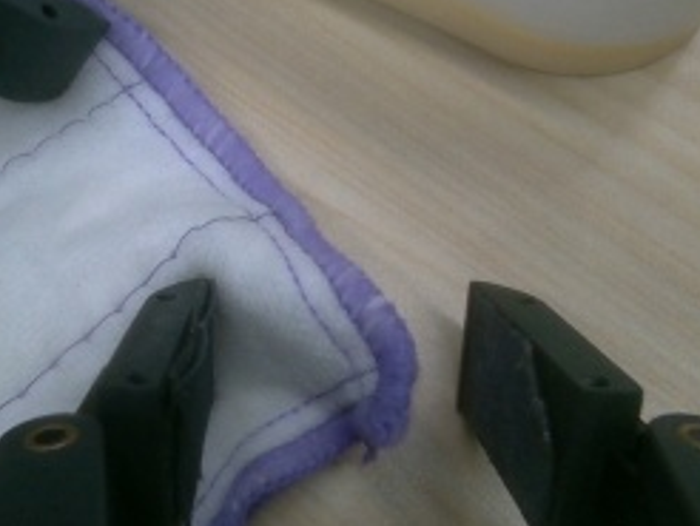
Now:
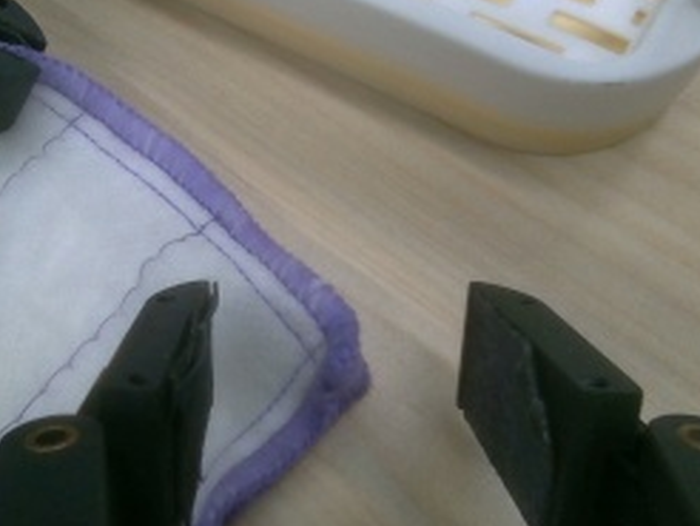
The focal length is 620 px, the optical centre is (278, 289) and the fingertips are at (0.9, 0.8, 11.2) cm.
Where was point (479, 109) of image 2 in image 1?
[503, 24]
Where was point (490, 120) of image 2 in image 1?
[514, 37]
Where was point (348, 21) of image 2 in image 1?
out of view
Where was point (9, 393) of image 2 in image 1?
[13, 363]
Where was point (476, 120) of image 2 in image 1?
[498, 38]
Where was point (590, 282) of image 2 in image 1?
[619, 212]
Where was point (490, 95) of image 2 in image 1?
[517, 5]
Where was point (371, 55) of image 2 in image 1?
out of view
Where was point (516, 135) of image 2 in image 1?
[541, 53]
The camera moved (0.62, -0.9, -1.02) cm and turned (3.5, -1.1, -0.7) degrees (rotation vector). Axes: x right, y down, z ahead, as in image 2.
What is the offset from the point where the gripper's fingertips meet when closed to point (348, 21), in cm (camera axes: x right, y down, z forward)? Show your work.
Same point in image 1: out of view, so can't triangulate
Depth ≈ 13.2 cm
Right of the camera = (x - centre x) * depth / focal length = (348 - 278) * 13.2 / 620 = 1.5 cm
Down from the camera = (y - centre y) * depth / focal length = (21 - 289) * 13.2 / 620 = -5.7 cm
Offset = (right, down, depth) - fingertips = (1.5, -5.7, 13.2) - (0.9, 0.8, 11.2) = (0.6, -6.5, 2.0) cm
Between the fingers? no
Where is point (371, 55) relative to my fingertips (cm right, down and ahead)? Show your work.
Same point in image 1: out of view, so can't triangulate
Depth ≈ 13.6 cm
Right of the camera = (x - centre x) * depth / focal length = (371 - 278) * 13.6 / 620 = 2.0 cm
Down from the camera = (y - centre y) * depth / focal length = (55 - 289) * 13.6 / 620 = -5.1 cm
Offset = (right, down, depth) - fingertips = (2.0, -5.1, 13.6) - (0.9, 0.8, 11.2) = (1.1, -5.9, 2.4) cm
Between the fingers? no
